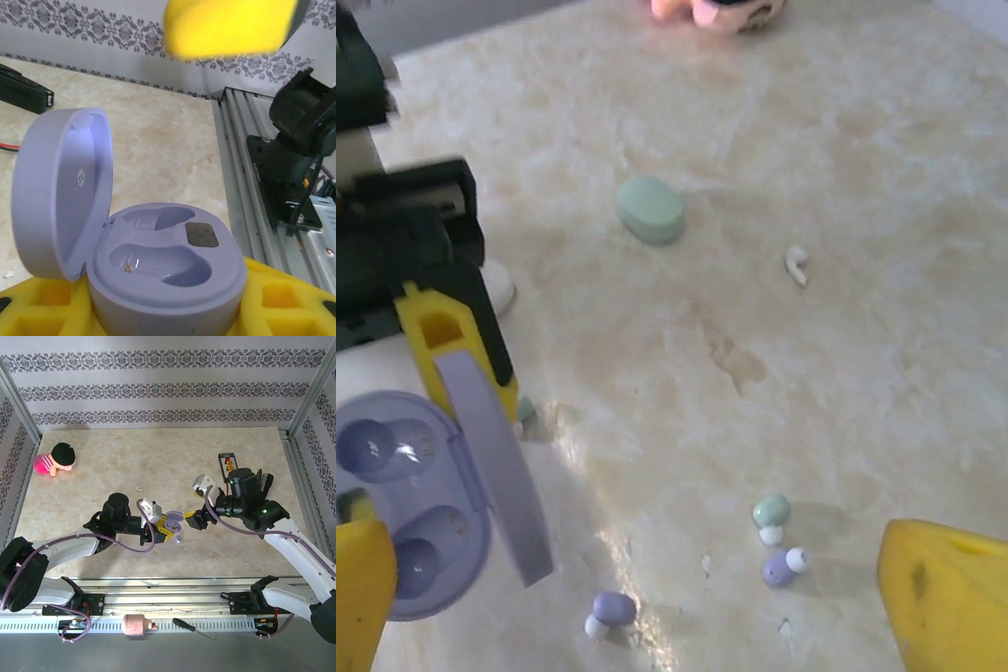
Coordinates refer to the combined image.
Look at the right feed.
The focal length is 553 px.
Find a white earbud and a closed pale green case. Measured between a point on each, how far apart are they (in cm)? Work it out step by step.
White earbud: at (797, 265), depth ~ 40.6 cm
Closed pale green case: at (649, 209), depth ~ 41.7 cm
Gap in the image plane ~ 11.7 cm
Depth gap = 41.7 - 40.6 = 1.1 cm
Total distance = sqrt(gap in the image plane**2 + depth gap**2) = sqrt(11.7**2 + 1.1**2) = 11.8 cm
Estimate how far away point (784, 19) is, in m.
0.60
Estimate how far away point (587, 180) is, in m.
0.48
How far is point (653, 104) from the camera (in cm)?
53.0
